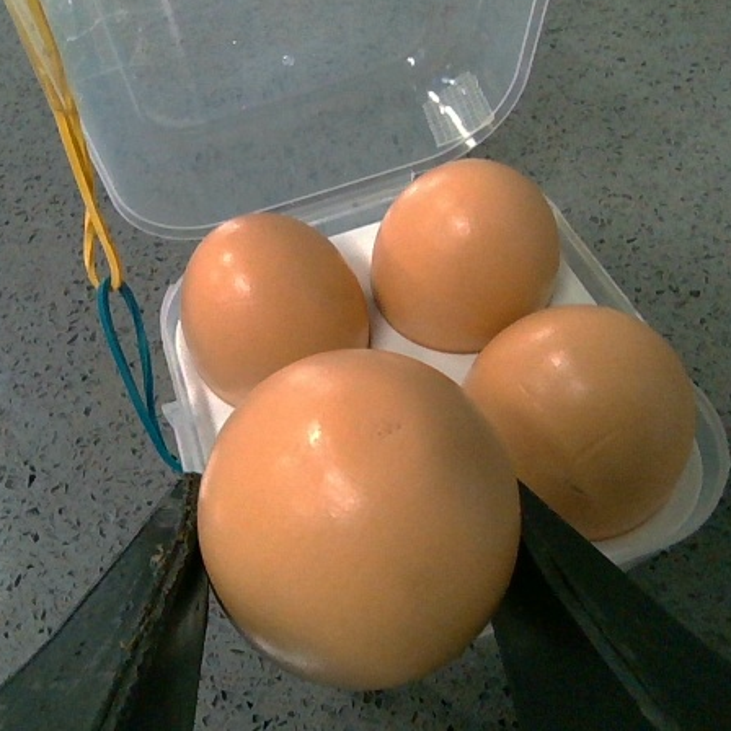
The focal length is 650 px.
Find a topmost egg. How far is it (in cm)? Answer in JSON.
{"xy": [465, 248], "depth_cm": 13.1}
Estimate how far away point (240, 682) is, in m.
0.141
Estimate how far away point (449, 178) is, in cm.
13.4
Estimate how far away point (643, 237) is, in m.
0.195
